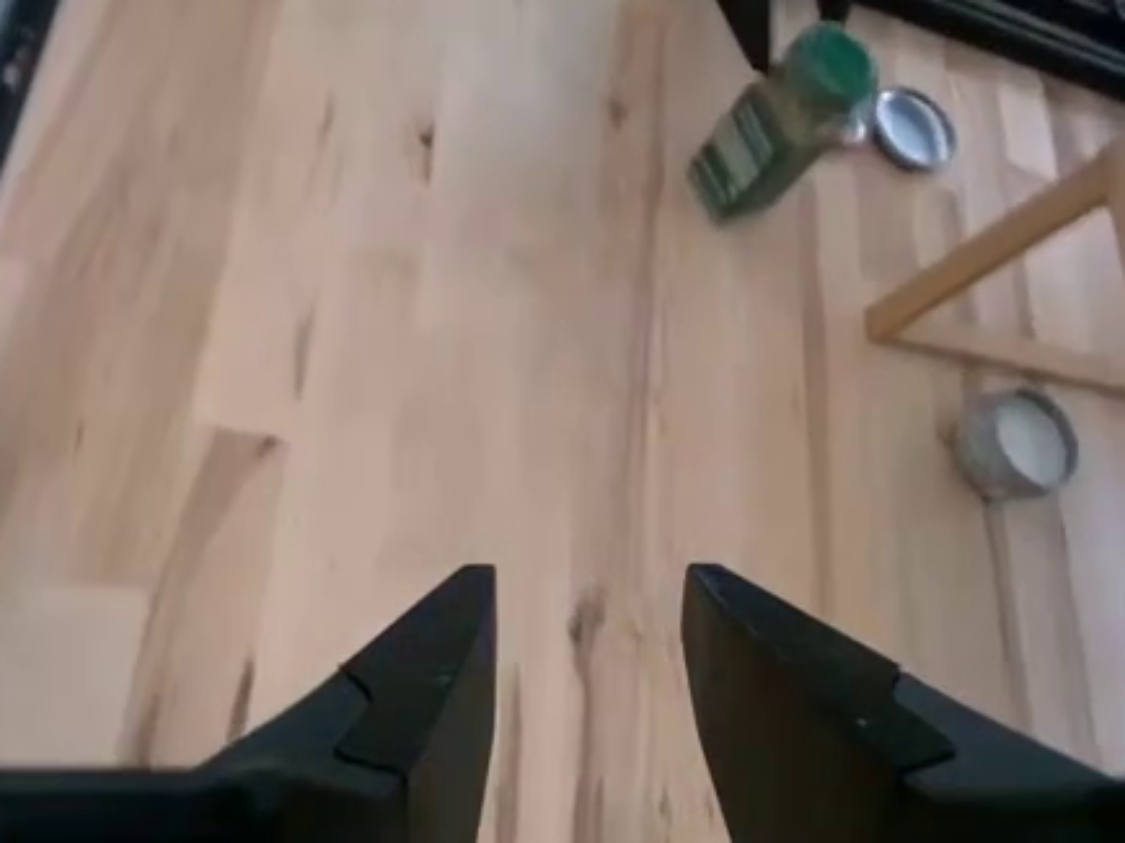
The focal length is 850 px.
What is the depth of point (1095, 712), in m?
0.46
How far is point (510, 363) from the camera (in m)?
0.41
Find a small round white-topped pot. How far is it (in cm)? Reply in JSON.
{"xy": [1017, 443], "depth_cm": 45.4}
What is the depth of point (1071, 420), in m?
0.52
